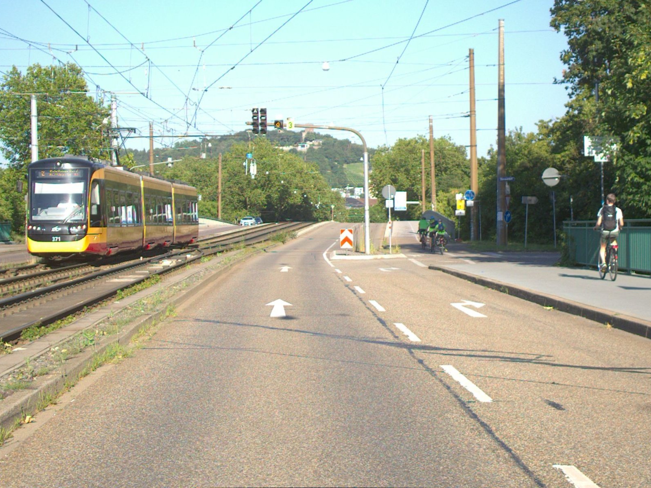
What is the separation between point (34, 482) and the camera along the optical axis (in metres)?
8.09

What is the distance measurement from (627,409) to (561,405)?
537mm

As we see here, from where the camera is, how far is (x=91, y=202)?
4657 cm

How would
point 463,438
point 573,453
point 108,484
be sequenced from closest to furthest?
1. point 108,484
2. point 573,453
3. point 463,438

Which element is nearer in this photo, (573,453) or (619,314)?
(573,453)

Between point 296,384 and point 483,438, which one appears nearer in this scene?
point 483,438

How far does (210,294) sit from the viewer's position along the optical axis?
1099 inches

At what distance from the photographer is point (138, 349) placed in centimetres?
1599

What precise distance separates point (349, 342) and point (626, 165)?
21.8 m

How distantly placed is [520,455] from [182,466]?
2.19m

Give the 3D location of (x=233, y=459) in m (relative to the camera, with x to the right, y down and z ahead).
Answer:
(-0.59, 1.37, 8.89)

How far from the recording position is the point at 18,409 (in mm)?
10114

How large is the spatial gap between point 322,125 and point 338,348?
4213 centimetres

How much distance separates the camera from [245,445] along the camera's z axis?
9.41m

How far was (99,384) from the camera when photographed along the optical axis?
508 inches

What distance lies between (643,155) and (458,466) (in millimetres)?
26620

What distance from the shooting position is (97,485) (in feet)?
26.4

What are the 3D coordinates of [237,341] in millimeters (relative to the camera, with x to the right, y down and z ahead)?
(-1122, 1225, 17655)

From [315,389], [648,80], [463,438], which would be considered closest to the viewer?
[463,438]

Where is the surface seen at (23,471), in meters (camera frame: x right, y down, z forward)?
(-1.83, 1.37, 8.44)

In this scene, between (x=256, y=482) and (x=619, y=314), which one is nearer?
(x=256, y=482)

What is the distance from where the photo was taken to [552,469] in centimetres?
868

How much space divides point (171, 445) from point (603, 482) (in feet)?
9.71
